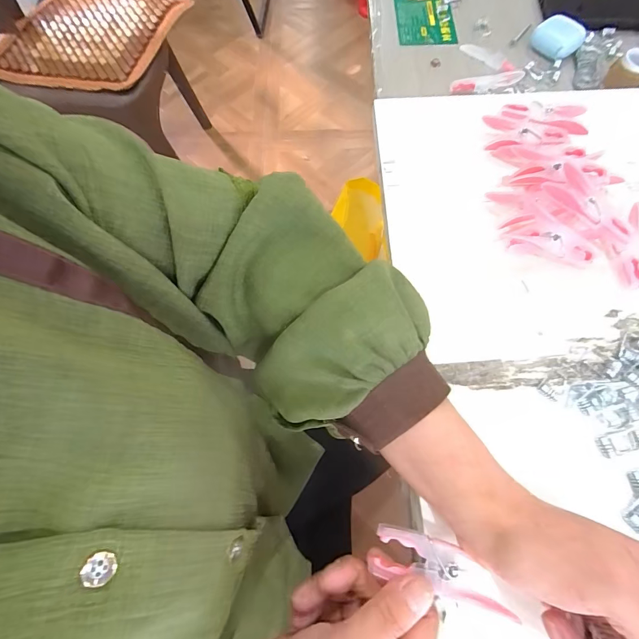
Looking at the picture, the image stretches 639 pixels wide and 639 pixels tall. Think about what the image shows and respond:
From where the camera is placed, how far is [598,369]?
26.0 centimetres

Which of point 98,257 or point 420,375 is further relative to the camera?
point 420,375

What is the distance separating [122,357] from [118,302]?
2.7 centimetres

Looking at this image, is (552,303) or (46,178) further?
(552,303)

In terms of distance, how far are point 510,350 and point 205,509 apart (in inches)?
8.84

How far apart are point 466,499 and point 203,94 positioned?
68.41 inches

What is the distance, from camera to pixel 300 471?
0.450 metres

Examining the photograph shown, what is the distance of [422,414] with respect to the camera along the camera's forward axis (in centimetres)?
20.9

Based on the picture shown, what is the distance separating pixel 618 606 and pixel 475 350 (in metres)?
0.154

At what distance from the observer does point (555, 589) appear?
0.164 m

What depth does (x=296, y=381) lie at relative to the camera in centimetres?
24.7

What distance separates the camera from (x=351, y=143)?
1299mm

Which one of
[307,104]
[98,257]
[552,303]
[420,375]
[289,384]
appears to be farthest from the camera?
[307,104]

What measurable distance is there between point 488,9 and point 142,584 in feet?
2.034

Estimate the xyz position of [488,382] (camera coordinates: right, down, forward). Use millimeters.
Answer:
(122, 45, 264)

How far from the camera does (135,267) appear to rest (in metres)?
0.192

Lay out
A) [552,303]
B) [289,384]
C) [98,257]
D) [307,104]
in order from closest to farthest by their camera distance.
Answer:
1. [98,257]
2. [289,384]
3. [552,303]
4. [307,104]

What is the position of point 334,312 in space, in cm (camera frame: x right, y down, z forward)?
(0.9, -0.4, 20.9)

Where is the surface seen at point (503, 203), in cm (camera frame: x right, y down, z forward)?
(15.8, -10.0, 30.8)

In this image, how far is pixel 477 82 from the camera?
0.379 metres

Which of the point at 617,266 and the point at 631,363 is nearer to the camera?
the point at 631,363

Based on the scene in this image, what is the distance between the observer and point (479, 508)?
0.631ft

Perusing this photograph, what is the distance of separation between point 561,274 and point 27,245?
33.9 centimetres
